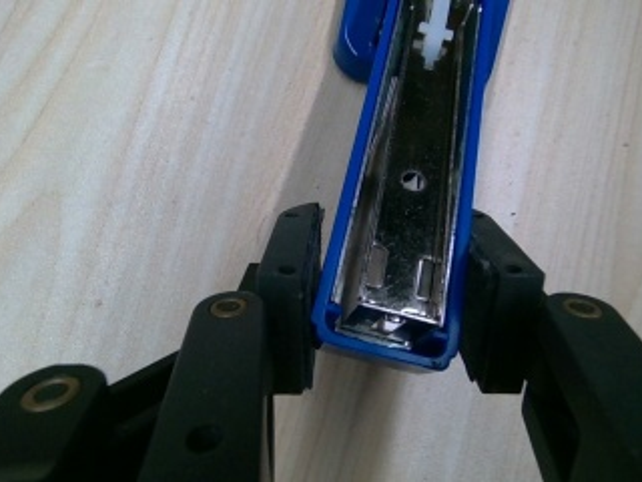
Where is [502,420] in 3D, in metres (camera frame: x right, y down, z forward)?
(0.052, 0.052, 0.121)

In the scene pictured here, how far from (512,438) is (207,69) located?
5.59 inches

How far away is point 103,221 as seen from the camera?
0.416ft

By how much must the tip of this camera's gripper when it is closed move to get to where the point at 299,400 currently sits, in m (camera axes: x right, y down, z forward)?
(-0.023, 0.042, 0.010)

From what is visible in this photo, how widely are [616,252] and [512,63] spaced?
0.070 m

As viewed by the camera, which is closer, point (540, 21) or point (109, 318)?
point (109, 318)

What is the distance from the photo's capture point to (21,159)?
0.424 feet

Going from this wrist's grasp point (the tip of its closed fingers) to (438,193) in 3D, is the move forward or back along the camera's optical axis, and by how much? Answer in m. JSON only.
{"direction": "back", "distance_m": 0.027}

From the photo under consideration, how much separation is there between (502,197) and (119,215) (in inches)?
4.49

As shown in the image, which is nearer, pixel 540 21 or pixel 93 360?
pixel 93 360

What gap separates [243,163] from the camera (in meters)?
0.131

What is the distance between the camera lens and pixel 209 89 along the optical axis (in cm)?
13.5

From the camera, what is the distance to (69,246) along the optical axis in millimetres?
125

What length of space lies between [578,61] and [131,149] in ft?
0.485

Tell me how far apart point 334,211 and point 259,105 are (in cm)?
4.0

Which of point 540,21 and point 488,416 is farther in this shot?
point 540,21

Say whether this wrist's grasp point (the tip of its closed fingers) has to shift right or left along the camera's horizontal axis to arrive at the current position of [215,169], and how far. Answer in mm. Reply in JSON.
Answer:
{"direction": "left", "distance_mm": 48}

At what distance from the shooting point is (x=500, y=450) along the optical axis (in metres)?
0.120

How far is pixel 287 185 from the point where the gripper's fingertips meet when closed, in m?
0.039

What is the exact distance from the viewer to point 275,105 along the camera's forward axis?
0.135 meters

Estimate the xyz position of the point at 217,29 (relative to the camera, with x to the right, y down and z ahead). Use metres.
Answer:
(-0.032, -0.066, 0.138)

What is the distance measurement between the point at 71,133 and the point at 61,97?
0.039 feet

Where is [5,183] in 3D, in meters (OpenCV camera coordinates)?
(-0.088, -0.016, 0.128)

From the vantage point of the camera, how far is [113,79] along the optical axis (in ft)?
0.440

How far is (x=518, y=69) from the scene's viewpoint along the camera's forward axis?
140 millimetres
